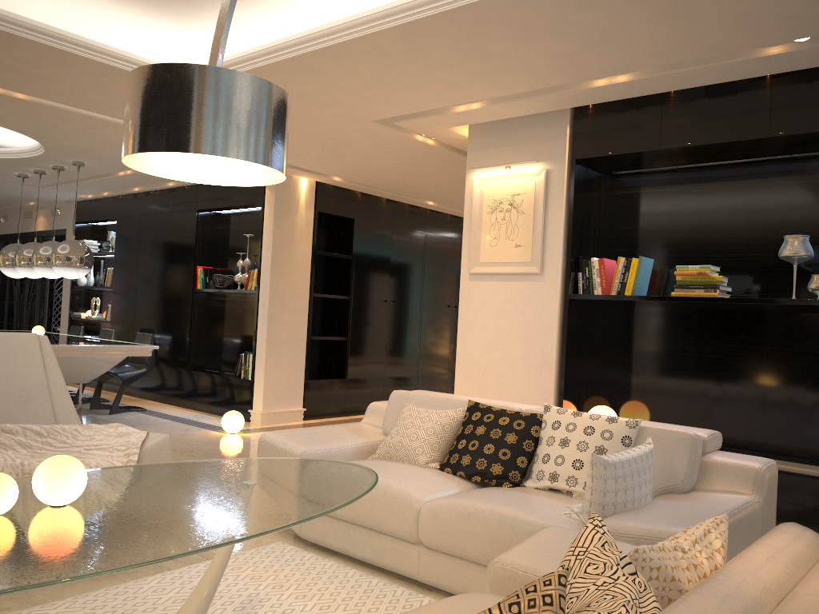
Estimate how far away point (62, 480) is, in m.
1.976
